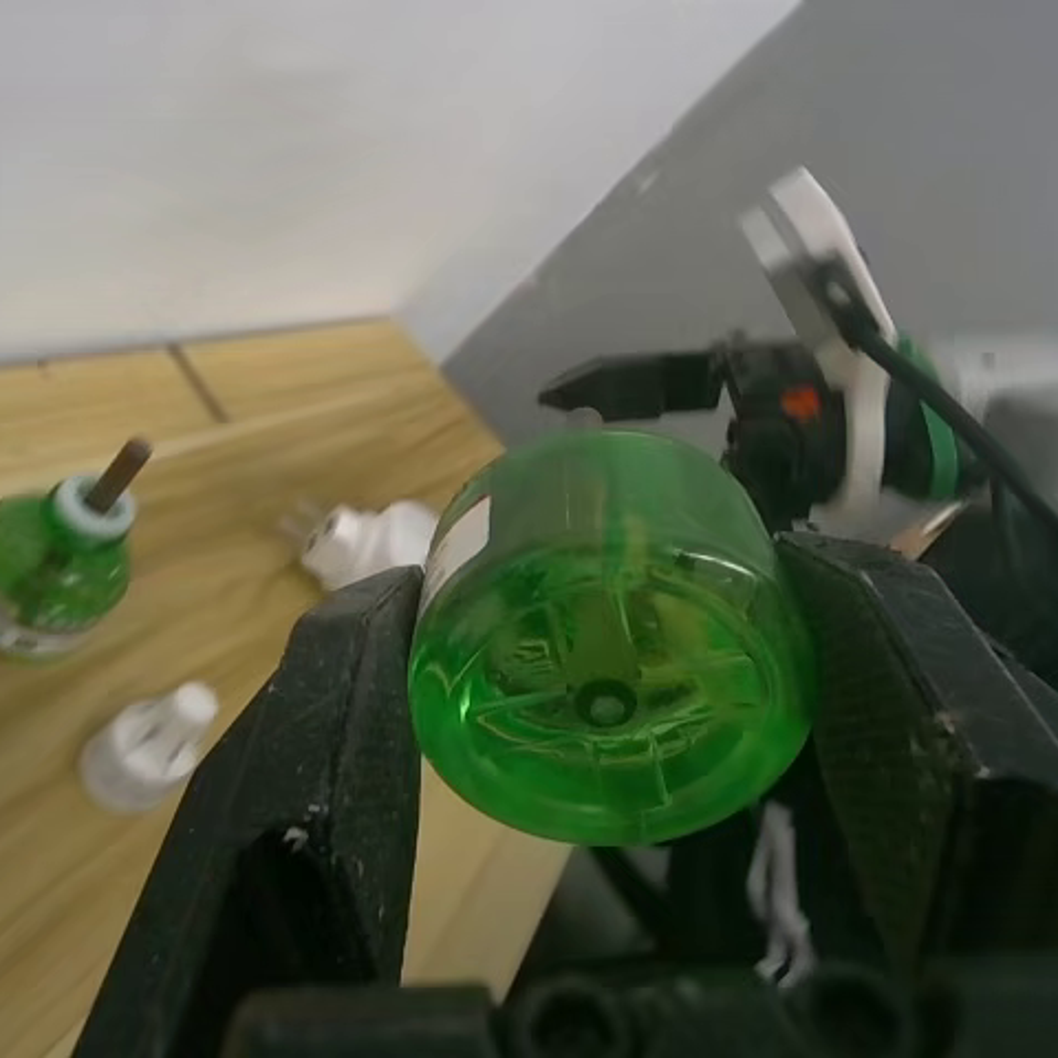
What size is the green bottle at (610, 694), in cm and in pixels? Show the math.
True size ≈ 5.2 cm
Edge pixels: (610, 428), (610, 845)
Apparent size = 845 - 428 = 417 px
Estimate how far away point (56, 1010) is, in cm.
21.3
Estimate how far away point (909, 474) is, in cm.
28.9
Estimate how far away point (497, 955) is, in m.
0.316
